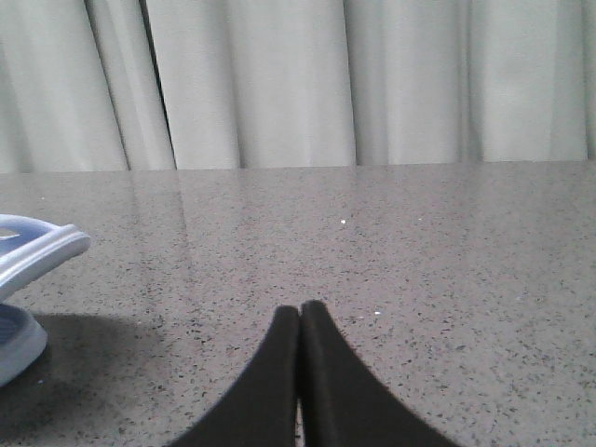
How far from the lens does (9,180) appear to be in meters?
0.669

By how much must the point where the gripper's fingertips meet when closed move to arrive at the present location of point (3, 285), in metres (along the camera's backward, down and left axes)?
(-0.063, -0.004, 0.118)

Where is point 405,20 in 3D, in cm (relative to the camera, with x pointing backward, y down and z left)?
(-55.2, -23.2, -12.5)

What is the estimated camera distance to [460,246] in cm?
37.3

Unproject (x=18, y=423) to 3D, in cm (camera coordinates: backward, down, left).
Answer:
(-22.5, 10.3, 13.9)

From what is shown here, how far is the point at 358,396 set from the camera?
0.073 m

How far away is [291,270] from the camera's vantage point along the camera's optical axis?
13.90 inches

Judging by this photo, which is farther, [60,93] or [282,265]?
[60,93]

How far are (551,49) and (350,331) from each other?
456 millimetres

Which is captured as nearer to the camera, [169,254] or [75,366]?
[75,366]

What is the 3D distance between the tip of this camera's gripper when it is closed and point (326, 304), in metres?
0.191

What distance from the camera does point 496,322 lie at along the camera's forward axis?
10.82 inches

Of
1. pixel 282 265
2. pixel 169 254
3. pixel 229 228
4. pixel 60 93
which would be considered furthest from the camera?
pixel 60 93

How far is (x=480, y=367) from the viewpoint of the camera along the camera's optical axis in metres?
0.241

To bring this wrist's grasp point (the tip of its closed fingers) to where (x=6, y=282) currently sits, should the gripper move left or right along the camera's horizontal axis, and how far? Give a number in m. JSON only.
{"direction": "left", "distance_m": 0.117}

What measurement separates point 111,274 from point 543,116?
1.706ft

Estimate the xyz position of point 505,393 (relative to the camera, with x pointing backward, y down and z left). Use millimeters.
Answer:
(-222, 87, -98)

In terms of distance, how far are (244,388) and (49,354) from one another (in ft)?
0.824

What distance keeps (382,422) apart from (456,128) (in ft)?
1.910

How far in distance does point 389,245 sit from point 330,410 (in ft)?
1.058

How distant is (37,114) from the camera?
0.689 metres

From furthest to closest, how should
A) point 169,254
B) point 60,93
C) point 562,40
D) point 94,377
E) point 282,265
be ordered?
1. point 60,93
2. point 562,40
3. point 169,254
4. point 282,265
5. point 94,377

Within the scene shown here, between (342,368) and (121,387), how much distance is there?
0.203 m

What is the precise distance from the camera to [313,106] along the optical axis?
1.968ft

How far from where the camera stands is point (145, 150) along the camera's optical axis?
0.668m

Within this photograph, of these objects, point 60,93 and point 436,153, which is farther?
point 60,93

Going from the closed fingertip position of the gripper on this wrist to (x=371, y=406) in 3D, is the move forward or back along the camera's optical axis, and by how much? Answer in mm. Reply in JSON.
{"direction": "back", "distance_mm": 47}
